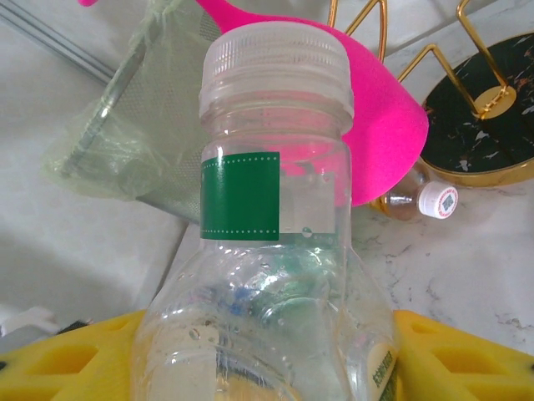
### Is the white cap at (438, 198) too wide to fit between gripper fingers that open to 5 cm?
no

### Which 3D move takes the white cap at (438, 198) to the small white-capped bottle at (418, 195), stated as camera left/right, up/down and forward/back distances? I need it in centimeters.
1.0 cm to the left, 0.2 cm up, 1.4 cm forward

